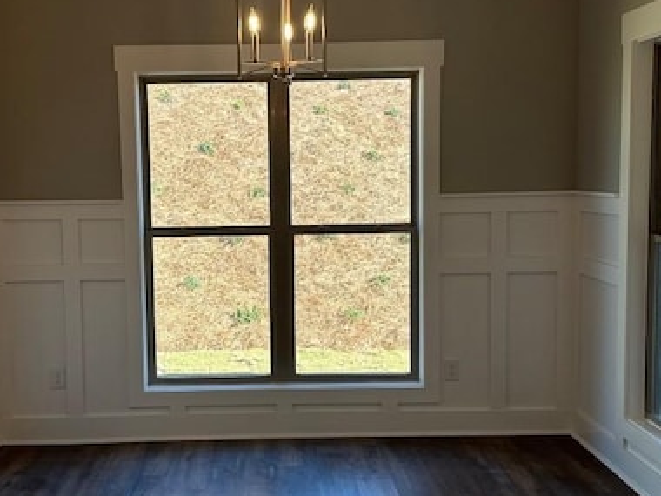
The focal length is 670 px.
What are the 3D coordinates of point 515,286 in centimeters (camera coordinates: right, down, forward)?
(103, 21, 388)

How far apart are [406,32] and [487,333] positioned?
1.73 metres

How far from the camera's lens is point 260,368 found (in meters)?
3.90

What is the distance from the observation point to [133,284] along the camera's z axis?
3637mm

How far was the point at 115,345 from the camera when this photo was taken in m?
3.66

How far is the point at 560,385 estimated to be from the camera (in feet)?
12.9

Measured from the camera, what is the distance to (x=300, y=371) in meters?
3.92

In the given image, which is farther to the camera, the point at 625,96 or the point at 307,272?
the point at 307,272

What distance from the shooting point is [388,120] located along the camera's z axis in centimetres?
382

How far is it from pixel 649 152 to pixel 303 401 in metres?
2.17

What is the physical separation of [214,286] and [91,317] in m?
0.71

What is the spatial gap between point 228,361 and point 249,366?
5.0 inches

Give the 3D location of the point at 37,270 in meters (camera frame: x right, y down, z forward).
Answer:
(-1.63, 0.13, 3.57)

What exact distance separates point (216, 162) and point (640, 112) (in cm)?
214

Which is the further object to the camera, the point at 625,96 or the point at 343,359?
the point at 343,359

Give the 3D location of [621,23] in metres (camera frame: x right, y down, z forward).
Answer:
(1.37, -1.07, 3.31)

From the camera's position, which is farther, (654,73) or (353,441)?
(353,441)

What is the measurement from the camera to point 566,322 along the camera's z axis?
391 centimetres

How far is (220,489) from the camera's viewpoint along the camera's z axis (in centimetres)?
318

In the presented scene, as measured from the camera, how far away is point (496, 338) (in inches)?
153

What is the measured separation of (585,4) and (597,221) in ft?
3.82
